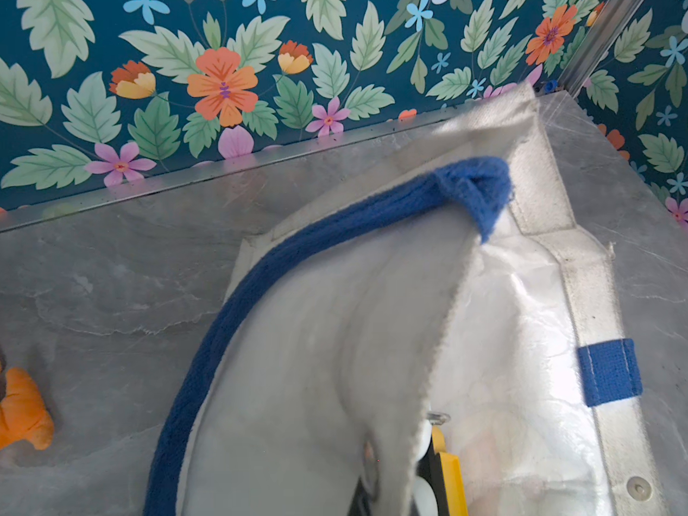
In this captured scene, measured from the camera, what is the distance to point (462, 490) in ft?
0.773

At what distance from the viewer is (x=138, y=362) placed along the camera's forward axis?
349 millimetres

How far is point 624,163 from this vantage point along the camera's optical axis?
1.785 ft

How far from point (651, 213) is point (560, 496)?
0.472 m

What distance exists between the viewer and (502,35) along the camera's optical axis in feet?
1.694

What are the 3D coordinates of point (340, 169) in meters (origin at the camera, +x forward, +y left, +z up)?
(0.482, 0.002, 0.106)

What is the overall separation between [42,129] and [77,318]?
0.171m

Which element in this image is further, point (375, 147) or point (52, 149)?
point (375, 147)

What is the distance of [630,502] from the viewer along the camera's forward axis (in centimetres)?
20.8

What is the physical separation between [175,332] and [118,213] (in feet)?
0.483

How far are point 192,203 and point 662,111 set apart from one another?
72.0cm

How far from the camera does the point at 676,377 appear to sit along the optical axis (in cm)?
37.9

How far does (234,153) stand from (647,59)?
2.166 ft

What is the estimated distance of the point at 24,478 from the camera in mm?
302

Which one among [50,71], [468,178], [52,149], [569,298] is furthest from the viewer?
[52,149]

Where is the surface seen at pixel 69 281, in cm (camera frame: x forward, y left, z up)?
(38.2, 25.7, -2.3)

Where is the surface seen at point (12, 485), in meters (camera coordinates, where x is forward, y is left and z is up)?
(0.300, 0.248, -0.163)

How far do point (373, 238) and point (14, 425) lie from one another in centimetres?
33.7

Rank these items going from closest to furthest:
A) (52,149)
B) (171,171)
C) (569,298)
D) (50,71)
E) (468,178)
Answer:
(468,178), (569,298), (50,71), (52,149), (171,171)

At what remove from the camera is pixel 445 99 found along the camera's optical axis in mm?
565

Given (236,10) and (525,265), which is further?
(236,10)

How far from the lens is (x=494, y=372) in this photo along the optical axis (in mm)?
252
